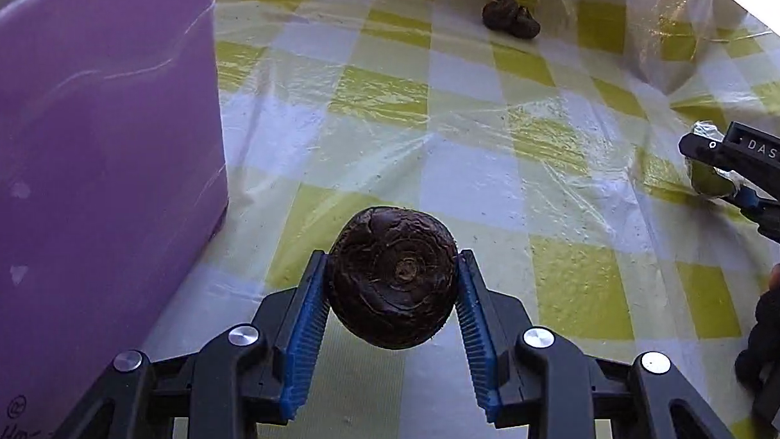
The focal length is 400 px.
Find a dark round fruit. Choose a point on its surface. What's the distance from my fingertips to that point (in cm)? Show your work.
Where the fingertips would meet: at (394, 268), depth: about 13.1 cm
Dark round fruit: at (391, 277), depth: about 11.0 cm
Ahead = object depth - fingertip depth = 11.0 - 13.1 = -2.1 cm
Right of the fingertips: about -0.1 cm
Down from the fingertips: about -0.3 cm
Straight-line distance = sqrt(ahead^2 + right^2 + down^2) = sqrt((-2.1)^2 + (-0.1)^2 + (-0.3)^2) = 2.1 cm
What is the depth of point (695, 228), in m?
0.226
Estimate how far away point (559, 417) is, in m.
0.051
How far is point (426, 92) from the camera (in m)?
0.257
